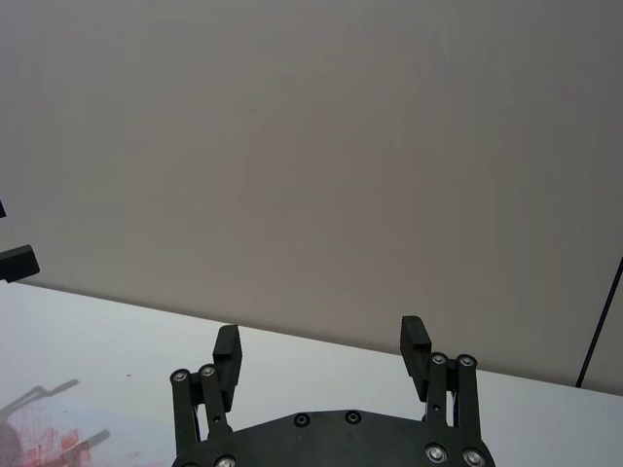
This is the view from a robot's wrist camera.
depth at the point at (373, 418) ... 4in
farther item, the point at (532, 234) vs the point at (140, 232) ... the point at (140, 232)
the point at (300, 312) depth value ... 18in
